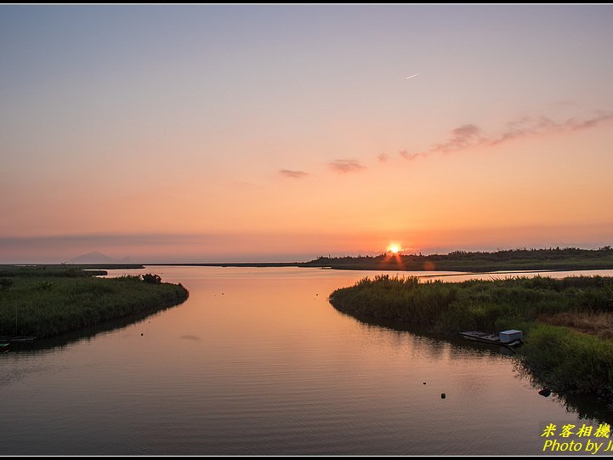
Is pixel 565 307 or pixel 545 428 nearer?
pixel 545 428

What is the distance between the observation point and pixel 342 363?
24.6 metres

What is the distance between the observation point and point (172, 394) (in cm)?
1929

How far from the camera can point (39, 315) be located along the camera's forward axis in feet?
107

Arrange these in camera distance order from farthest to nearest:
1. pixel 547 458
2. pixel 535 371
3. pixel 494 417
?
pixel 535 371, pixel 494 417, pixel 547 458

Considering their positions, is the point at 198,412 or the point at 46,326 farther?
the point at 46,326

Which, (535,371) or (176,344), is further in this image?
(176,344)

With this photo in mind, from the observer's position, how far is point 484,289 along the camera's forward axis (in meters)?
40.6

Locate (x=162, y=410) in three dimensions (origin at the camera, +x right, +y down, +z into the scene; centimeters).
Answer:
(-521, 654, 1726)

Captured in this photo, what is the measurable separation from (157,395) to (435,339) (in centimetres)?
1865

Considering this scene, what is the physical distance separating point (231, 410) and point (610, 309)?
25781 millimetres

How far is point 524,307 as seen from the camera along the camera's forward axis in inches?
1261

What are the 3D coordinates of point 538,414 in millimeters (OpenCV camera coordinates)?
(8147, 6475, 16589)

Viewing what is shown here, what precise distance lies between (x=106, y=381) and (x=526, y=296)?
2846 centimetres

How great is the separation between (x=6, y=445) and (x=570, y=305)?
1239 inches

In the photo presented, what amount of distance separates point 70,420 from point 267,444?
721 centimetres

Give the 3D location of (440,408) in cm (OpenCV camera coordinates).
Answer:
(494, 657, 1741)

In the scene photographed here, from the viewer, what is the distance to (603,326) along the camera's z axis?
81.3ft

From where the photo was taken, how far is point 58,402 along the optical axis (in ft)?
59.9

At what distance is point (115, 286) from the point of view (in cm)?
5227

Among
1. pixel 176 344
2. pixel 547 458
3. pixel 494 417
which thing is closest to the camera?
pixel 547 458

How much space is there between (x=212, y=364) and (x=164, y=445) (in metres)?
10.4

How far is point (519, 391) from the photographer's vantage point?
63.3ft
